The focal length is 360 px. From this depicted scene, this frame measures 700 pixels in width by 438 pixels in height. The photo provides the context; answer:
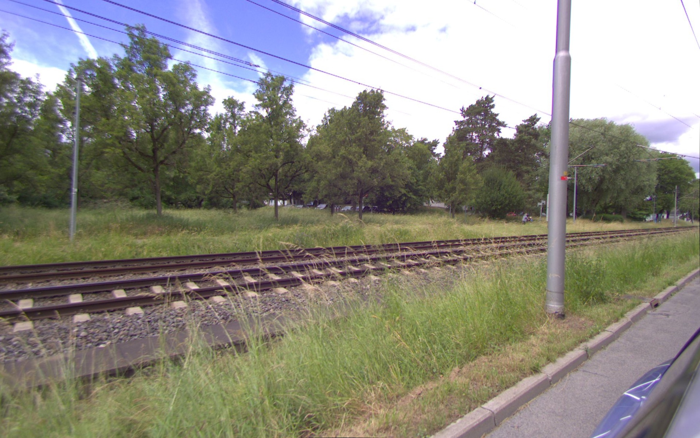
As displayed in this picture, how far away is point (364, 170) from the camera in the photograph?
2485 centimetres

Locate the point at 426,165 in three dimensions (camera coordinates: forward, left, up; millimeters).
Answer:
(54714, -12176, 7225)

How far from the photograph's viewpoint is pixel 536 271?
610cm

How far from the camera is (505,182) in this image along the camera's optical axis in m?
44.9

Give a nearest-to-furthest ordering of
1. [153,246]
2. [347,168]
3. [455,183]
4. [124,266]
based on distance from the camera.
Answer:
[124,266], [153,246], [347,168], [455,183]

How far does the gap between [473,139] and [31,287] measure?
2121 inches

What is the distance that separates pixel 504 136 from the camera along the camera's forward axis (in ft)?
149

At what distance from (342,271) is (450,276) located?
2755 millimetres

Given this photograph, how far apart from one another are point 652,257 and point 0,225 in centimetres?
2172

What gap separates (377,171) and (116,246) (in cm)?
2009

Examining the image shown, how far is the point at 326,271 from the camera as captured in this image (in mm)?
9458

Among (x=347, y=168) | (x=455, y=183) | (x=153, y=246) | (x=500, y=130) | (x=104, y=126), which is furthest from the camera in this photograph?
(x=500, y=130)

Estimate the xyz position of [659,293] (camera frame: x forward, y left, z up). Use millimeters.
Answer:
(6886, -5971, -1442)

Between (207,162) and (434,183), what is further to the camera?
(434,183)

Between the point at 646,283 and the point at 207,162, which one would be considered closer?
the point at 646,283

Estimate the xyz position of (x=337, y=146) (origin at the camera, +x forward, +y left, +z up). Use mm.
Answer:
(27462, 622, 4966)

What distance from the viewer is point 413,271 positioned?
9260 mm

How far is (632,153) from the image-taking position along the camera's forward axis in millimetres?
55541

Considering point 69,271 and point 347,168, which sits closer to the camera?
point 69,271

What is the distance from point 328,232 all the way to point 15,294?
1407 cm

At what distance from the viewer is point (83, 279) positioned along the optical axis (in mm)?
7667

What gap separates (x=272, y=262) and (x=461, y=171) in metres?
29.8

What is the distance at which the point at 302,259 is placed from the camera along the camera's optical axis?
11425 mm
